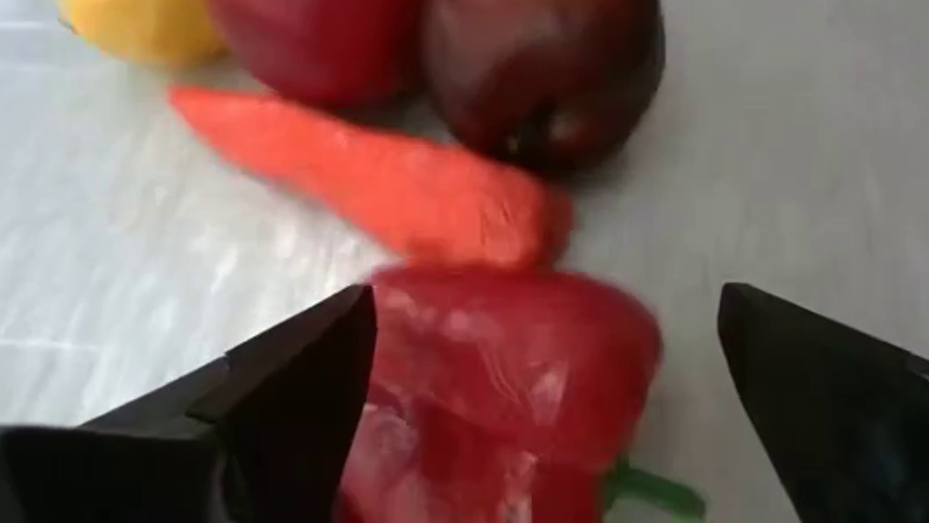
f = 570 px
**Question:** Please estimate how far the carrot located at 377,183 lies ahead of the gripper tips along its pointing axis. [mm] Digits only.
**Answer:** 49

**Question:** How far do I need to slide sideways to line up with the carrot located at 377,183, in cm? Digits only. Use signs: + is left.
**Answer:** 4.2

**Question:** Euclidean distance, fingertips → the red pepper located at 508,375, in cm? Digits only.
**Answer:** 1.4

